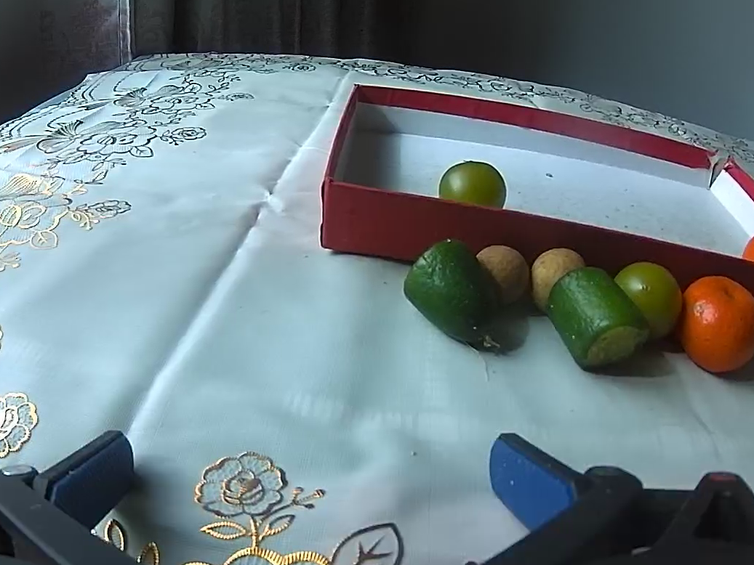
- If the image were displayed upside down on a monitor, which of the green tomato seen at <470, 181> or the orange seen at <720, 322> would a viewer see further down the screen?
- the green tomato
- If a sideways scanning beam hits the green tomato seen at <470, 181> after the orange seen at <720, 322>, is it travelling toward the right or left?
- left
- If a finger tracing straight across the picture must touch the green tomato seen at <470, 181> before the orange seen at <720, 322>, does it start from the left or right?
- left
